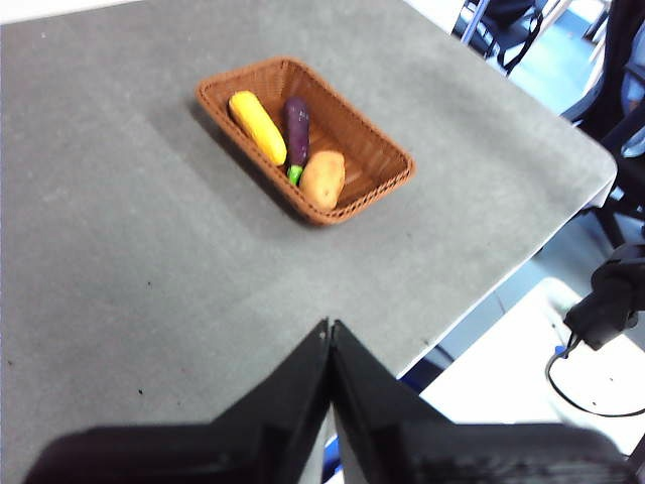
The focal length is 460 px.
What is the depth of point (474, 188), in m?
0.739
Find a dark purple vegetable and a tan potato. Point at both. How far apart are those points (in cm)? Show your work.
Dark purple vegetable: at (296, 115), depth ≈ 68.1 cm
Tan potato: at (324, 175), depth ≈ 60.0 cm
Gap across the image ≈ 11.0 cm
Depth gap = 68.1 - 60.0 = 8.1 cm
Total distance = sqrt(gap across the image^2 + depth gap^2) = sqrt(11.0^2 + 8.1^2) = 13.7 cm
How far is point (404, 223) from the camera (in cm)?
65.9
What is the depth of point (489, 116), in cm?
86.5
